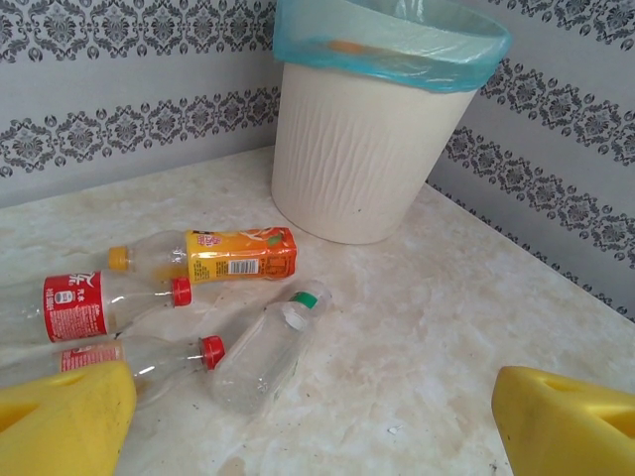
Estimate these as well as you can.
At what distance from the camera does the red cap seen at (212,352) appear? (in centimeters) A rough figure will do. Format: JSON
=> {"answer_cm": 35}
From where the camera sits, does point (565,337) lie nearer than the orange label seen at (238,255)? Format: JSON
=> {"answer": false}
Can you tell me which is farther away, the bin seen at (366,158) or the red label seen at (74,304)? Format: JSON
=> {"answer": "bin"}
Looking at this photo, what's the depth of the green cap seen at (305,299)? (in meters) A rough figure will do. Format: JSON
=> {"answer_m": 0.42}
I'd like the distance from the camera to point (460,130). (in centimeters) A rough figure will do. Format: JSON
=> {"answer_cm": 75}
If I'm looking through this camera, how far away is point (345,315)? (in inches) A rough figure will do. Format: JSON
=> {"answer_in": 19}
